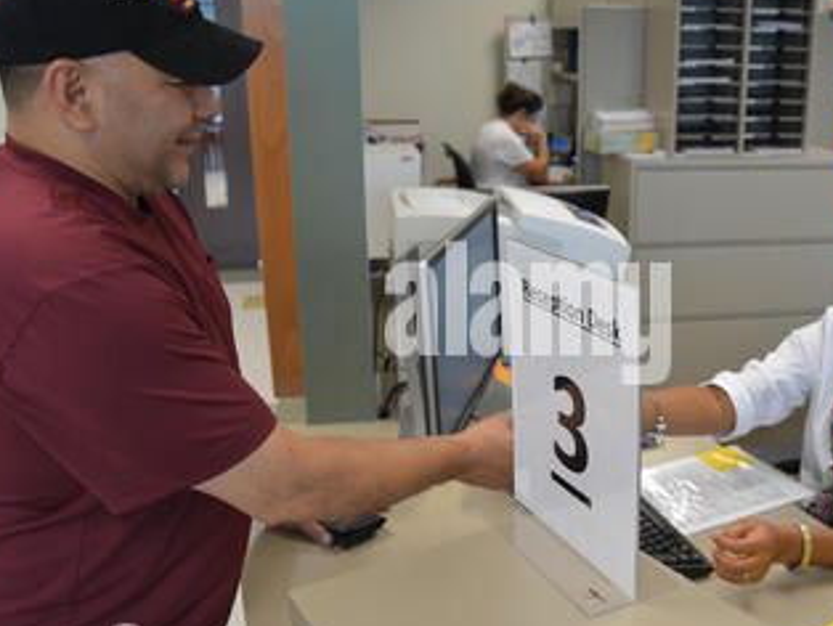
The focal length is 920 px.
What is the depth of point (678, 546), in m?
1.477
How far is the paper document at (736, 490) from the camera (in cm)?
172.6
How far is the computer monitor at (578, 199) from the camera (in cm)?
296.2
